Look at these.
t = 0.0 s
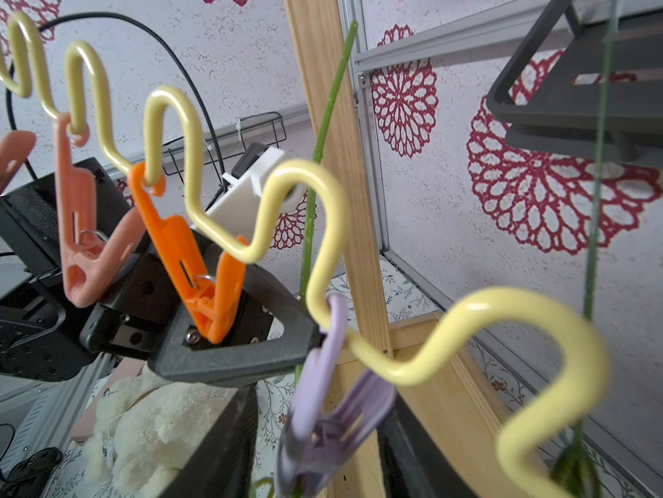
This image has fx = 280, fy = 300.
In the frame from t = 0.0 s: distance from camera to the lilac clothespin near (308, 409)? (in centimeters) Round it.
8

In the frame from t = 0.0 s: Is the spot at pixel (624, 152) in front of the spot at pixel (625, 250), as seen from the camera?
yes

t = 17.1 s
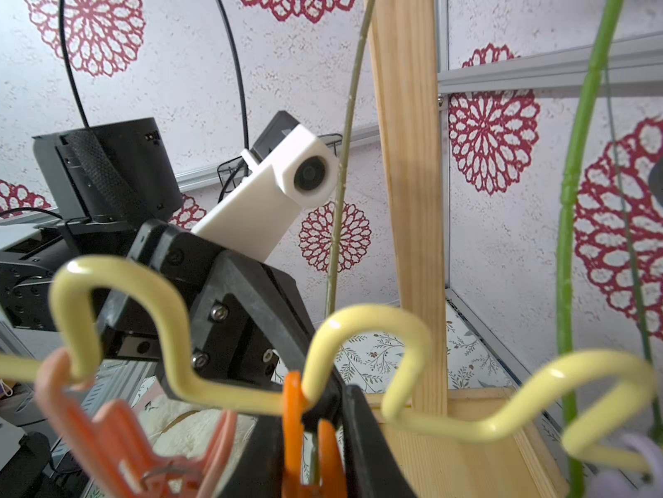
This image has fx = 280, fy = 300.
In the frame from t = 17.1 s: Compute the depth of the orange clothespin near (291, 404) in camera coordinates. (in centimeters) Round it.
7

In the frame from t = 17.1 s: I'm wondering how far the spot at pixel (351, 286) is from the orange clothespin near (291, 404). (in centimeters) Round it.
65

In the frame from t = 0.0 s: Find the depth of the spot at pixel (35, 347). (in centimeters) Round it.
18

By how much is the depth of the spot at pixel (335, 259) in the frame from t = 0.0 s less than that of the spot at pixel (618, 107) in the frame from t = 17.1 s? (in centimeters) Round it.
20

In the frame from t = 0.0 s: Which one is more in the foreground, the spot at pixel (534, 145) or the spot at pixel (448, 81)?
spot at pixel (534, 145)

